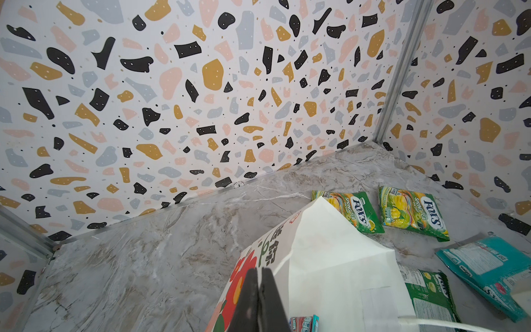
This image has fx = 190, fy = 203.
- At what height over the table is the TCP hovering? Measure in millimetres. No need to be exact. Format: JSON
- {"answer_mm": 342}
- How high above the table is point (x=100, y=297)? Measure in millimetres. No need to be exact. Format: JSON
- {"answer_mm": 0}
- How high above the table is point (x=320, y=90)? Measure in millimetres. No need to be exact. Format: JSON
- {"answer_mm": 231}
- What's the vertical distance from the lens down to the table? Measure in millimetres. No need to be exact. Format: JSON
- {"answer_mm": 442}
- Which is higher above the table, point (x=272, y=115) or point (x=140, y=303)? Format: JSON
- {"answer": "point (x=272, y=115)"}
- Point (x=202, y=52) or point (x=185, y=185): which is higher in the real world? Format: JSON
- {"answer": "point (x=202, y=52)"}
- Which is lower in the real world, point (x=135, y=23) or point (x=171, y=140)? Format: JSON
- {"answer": "point (x=171, y=140)"}
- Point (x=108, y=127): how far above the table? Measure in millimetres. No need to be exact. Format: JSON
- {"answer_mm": 262}
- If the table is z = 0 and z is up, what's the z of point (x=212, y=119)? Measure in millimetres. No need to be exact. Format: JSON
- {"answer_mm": 222}
